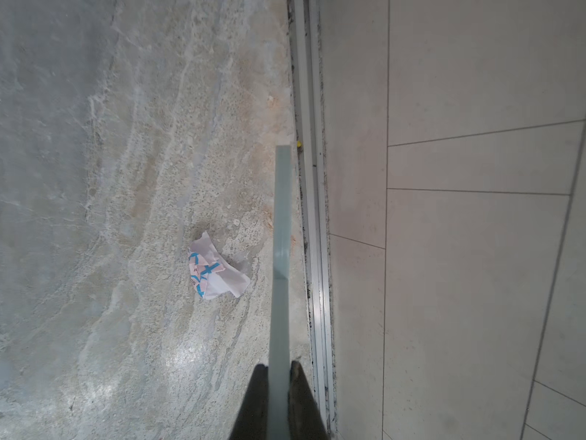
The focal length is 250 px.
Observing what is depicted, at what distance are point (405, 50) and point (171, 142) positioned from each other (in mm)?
203

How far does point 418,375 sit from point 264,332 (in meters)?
0.167

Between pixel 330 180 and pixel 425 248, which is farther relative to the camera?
pixel 330 180

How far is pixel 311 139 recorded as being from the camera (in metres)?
0.289

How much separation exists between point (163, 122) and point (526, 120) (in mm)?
241

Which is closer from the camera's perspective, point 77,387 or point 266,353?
point 77,387

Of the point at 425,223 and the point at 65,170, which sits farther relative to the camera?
the point at 425,223

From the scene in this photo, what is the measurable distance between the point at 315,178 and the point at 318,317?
6.23 inches

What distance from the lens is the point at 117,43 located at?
0.537 ft

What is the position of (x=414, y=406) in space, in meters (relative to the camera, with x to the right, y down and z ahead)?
(0.133, 0.192, 0.271)

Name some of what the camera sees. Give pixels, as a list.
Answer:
- pale blue strip (281, 248)

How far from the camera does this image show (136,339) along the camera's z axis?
0.619 ft

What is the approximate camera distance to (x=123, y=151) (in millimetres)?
171

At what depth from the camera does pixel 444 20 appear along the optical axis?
197mm

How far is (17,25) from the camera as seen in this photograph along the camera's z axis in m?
0.138

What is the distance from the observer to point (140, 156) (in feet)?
0.580

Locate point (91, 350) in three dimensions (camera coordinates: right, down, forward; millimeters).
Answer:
(-157, 94, 172)

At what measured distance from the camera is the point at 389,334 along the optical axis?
0.283m
